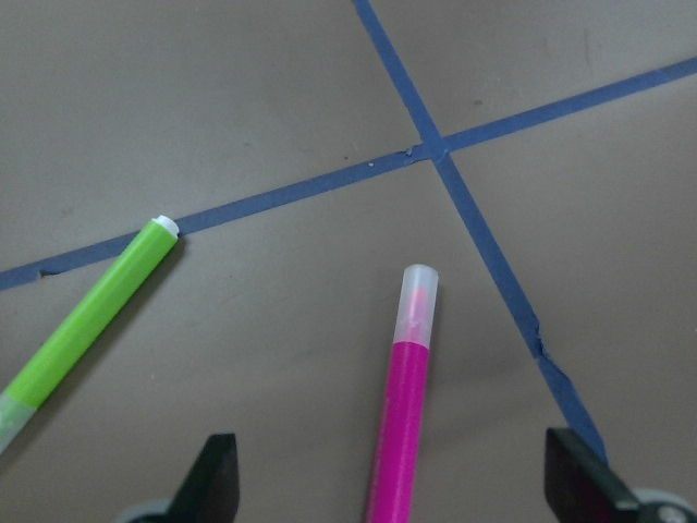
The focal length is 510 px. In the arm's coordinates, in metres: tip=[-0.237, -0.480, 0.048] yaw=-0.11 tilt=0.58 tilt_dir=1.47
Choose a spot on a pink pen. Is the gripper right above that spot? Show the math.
Pink pen: at (400, 427)
Where the gripper would land: (383, 457)
Gap right in the picture ≈ 0.007 m
Gap up in the picture ≈ 0.010 m
Picture right, in the arm's axes = (cos(yaw), sin(yaw)) = (cos(-0.11), sin(-0.11)) = (0.994, -0.110)
Picture up, in the arm's axes = (-sin(yaw), cos(yaw)) = (0.110, 0.994)
Move = gap right × picture right + gap up × picture up = 0.007 × (0.994, -0.110) + 0.010 × (0.110, 0.994) = (0.008, 0.009) m
New position = tip + move = (-0.237, -0.480) + (0.008, 0.009) = (-0.229, -0.471) m
Distance to move = √(0.008² + 0.009²) = 0.012 m
Lined up (within 0.02 m)? 0.012 < 0.02, so yes
